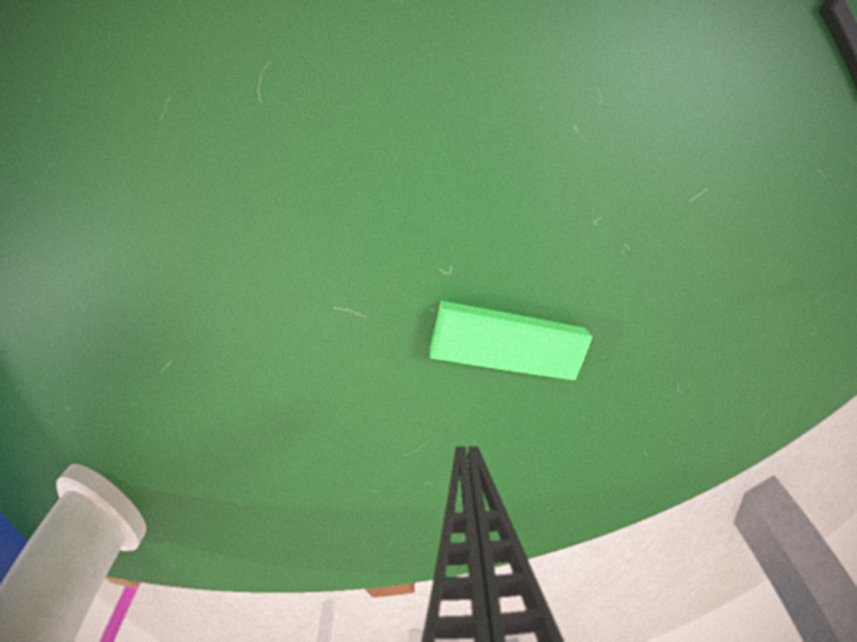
1. Tell me if the block at pixel (508, 341) is further right than the fingers.
1: No
2: Yes
2: Yes
2. Robot, how far are your fingertips from the spot at pixel (430, 211)?
1: 9 cm
2: 16 cm
1: 9 cm
3. How far must the arm move sideways so the gripper is aligned with the spot at pixel (388, 440)?
1: right by 3 cm
2: left by 3 cm
2: left by 3 cm
